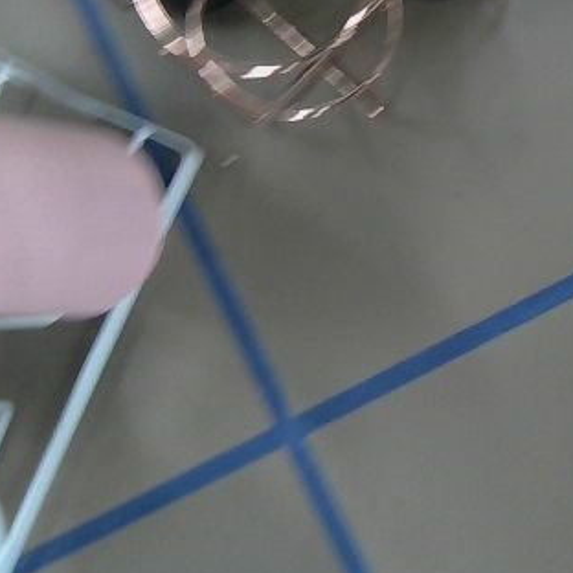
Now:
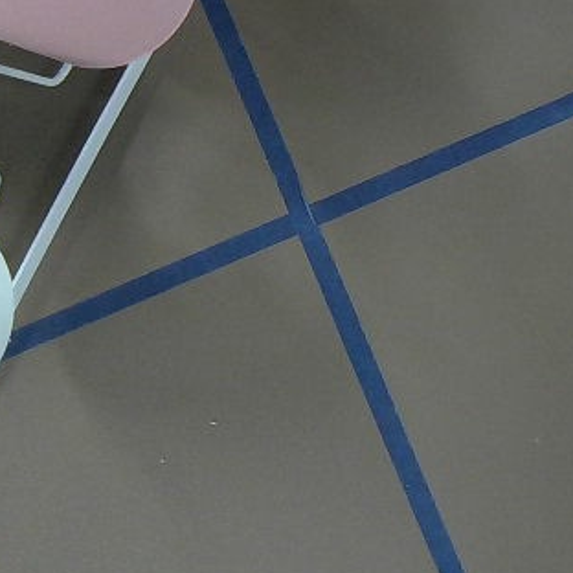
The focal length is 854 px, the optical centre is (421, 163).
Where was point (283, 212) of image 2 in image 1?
[271, 424]
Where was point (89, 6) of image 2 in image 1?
[54, 282]
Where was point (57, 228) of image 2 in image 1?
[63, 453]
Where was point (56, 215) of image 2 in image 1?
[61, 441]
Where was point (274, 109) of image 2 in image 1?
[255, 327]
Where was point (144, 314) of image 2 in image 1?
[141, 533]
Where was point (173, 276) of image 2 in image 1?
[167, 494]
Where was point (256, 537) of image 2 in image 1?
out of view
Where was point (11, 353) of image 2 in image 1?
out of view
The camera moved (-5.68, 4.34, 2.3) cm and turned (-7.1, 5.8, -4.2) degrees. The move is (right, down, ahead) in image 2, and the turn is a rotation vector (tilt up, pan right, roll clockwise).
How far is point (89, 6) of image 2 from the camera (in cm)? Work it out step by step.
In image 1: (54, 282)
Lens distortion: small
Corrected for the turn = (54, 282) rotated by (7.1, -5.8, 4.2) degrees = (-54, 147)
Disparity in x = -54 - 89 = -143 px
Pixels from centre = -54 - 421 = -475 px
Depth = (focal length × move right - pixels from centre × move ahead) / disparity = (854 × (-5.68) - (-475) × 2.3) / (-143) = (-4850.72 - (-1092.5)) / (-143) = -3758.22 / (-143) = 26.3 cm
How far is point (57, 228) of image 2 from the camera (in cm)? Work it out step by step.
In image 1: (63, 453)
Lens distortion: small
Corrected for the turn = (63, 453) rotated by (7.1, -5.8, 4.2) degrees = (-47, 320)
Disparity in x = -47 - 57 = -104 px
Pixels from centre = -47 - 421 = -468 px
Depth = (focal length × move right - pixels from centre × move ahead) / disparity = (854 × (-5.68) - (-468) × 2.3) / (-104) = (-4850.72 - (-1076.4)) / (-104) = -3774.32 / (-104) = 36.3 cm
